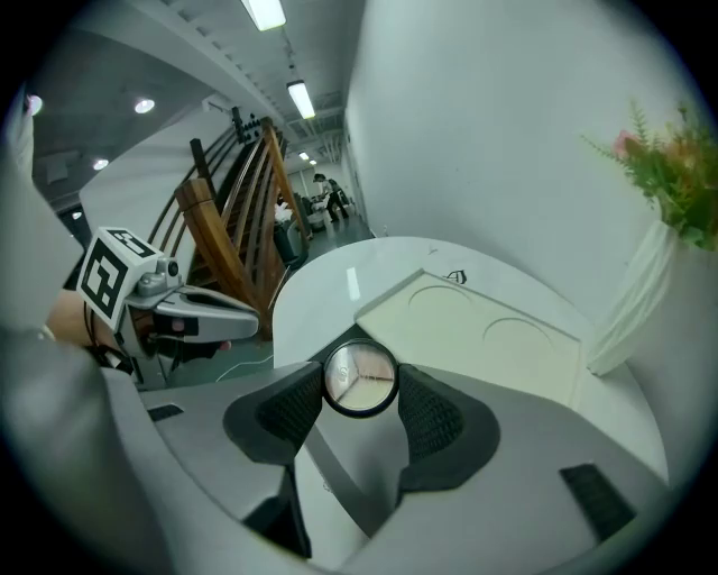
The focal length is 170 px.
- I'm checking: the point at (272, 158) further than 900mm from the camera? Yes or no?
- yes
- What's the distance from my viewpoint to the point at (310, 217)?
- 352.7cm
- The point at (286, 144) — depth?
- 302.3cm
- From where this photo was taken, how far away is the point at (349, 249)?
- 61.1cm
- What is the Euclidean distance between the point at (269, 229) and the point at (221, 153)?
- 290.1cm
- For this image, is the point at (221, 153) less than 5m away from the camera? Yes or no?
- yes
